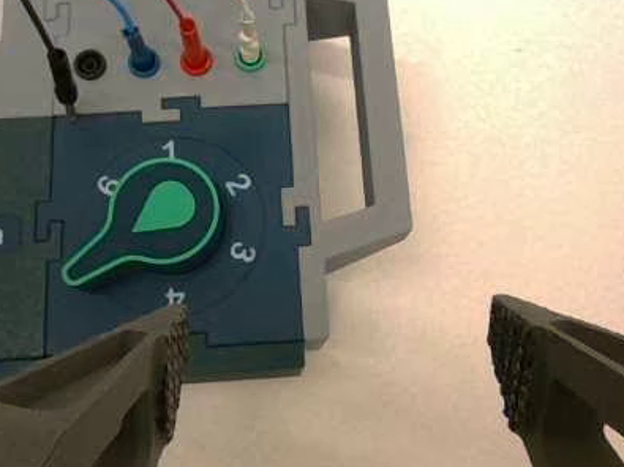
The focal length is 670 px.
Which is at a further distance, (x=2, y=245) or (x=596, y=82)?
(x=596, y=82)

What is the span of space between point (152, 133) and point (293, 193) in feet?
0.211

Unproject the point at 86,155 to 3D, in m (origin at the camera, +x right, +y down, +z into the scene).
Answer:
(-0.094, -0.033, 0.276)

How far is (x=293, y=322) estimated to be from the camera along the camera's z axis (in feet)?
0.859

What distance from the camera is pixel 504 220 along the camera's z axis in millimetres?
336

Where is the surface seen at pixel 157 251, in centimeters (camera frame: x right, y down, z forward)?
(-5.7, 0.6, 24.7)

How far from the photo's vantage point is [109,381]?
99 millimetres

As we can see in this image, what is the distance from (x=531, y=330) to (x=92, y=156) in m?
0.205

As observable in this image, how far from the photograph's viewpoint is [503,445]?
304 mm

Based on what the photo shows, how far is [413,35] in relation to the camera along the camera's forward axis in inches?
14.09

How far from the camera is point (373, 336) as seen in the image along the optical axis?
12.46 inches

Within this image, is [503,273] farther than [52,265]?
Yes

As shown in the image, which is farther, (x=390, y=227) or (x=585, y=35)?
(x=585, y=35)

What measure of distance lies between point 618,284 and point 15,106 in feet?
0.950

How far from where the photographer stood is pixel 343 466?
0.986ft

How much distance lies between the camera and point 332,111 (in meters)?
0.344

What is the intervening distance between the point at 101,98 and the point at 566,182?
227mm
